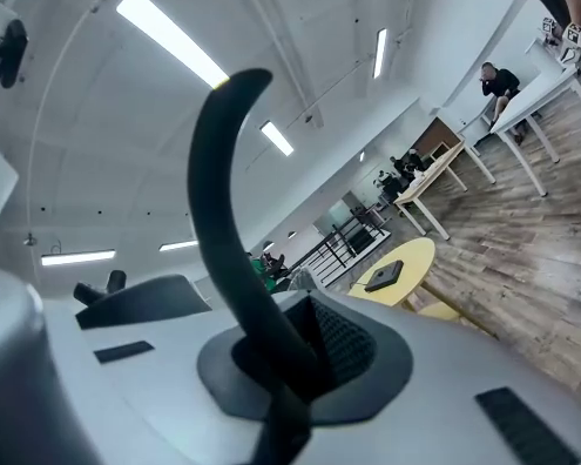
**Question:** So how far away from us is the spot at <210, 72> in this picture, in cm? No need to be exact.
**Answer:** 122 cm.

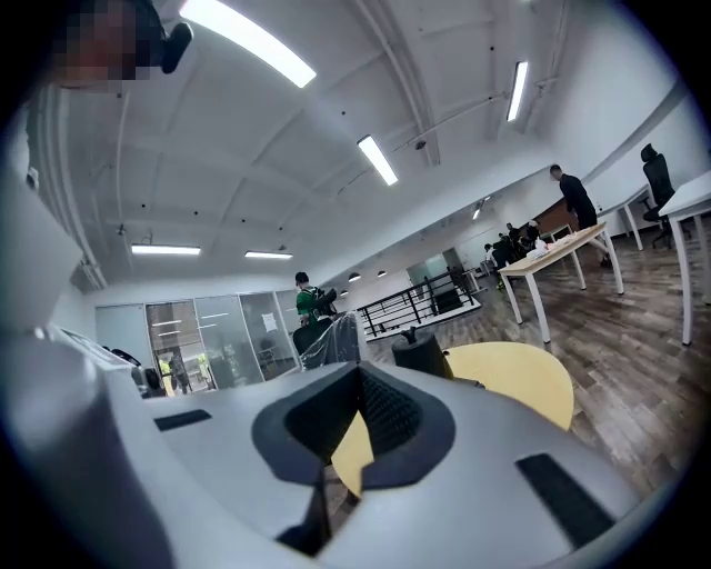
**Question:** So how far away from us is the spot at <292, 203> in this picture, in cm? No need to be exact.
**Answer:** 358 cm.

